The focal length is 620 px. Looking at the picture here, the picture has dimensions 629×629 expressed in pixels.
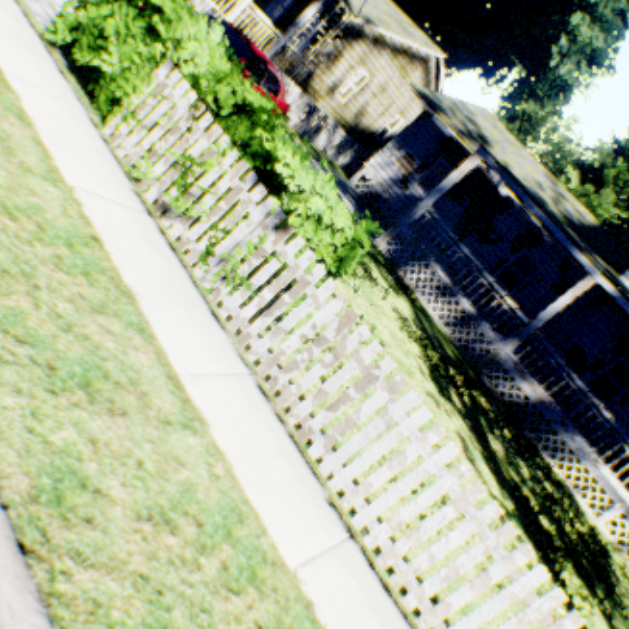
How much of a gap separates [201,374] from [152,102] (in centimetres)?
365

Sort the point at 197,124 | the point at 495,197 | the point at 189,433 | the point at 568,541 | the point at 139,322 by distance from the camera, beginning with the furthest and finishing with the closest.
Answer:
the point at 495,197 > the point at 568,541 > the point at 197,124 > the point at 139,322 > the point at 189,433

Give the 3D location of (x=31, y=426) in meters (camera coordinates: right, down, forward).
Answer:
(-1.58, 0.61, 3.60)

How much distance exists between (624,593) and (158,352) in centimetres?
1237

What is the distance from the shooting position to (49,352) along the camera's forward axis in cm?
412

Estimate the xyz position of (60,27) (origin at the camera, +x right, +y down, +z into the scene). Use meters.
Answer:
(-3.30, -3.78, 8.07)

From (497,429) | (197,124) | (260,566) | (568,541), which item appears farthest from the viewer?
(497,429)

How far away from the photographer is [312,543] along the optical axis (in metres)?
5.00

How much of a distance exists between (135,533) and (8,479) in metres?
0.78

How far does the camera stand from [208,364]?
566 cm

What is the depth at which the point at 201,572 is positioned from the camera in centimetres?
385

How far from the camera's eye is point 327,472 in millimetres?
5857

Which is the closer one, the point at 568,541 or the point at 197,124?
the point at 197,124

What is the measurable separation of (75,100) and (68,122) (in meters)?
0.78

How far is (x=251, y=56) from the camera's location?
1355 cm

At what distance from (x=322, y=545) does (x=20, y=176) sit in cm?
398

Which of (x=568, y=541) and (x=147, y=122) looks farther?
(x=568, y=541)

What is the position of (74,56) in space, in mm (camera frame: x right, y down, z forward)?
(-3217, -3497, 8320)

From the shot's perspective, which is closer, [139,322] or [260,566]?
[260,566]

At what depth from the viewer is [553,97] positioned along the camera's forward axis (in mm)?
58499

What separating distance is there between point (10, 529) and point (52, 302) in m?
1.85

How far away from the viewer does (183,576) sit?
372 cm

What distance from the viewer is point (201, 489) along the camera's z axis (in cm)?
437
